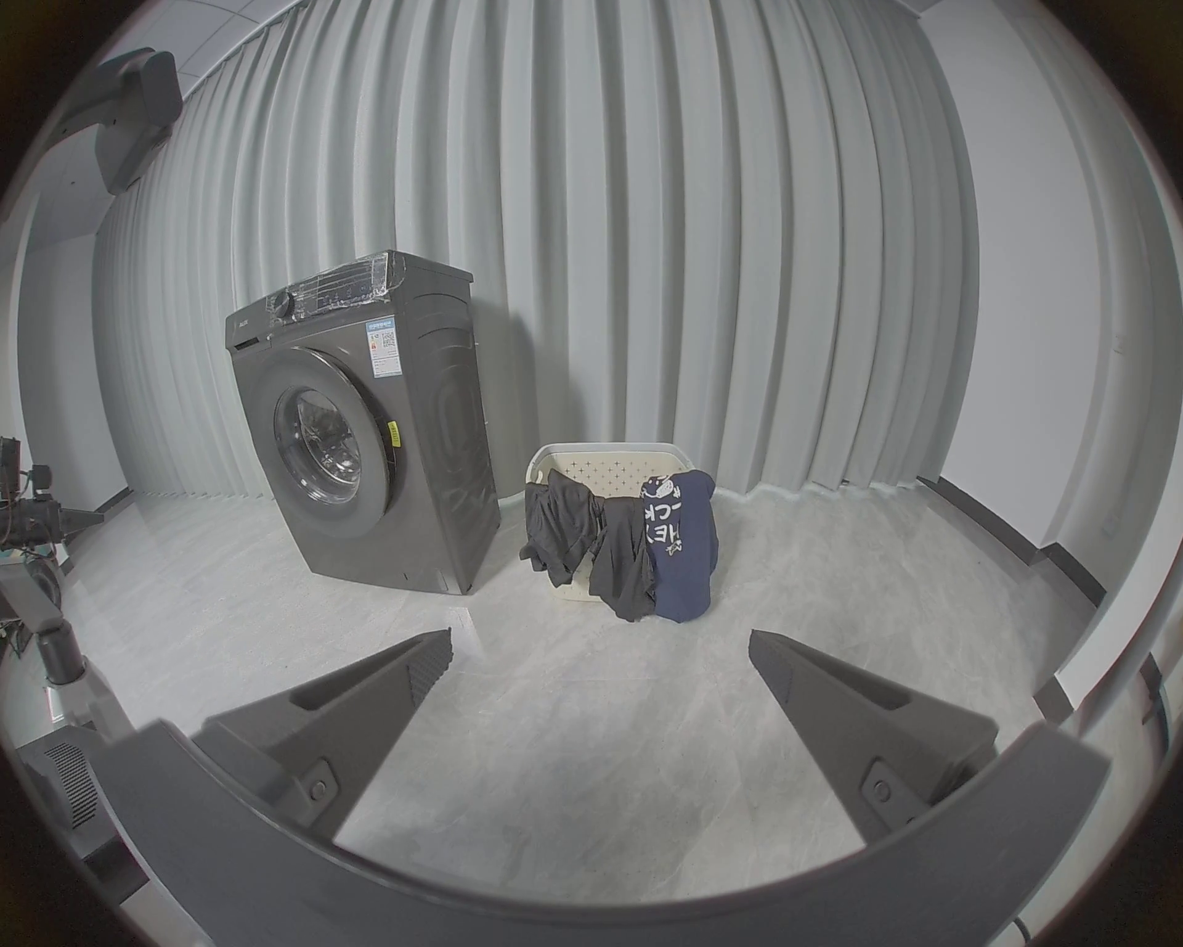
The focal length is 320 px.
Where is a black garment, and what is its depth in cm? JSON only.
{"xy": [621, 570], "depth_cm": 66.9}
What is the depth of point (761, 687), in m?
0.554
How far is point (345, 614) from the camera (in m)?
0.720
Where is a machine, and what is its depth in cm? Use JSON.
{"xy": [355, 363], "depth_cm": 53.2}
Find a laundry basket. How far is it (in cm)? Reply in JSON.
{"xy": [605, 468], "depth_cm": 89.4}
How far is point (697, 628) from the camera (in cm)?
71.3
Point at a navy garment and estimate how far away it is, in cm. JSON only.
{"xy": [679, 521], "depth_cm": 63.4}
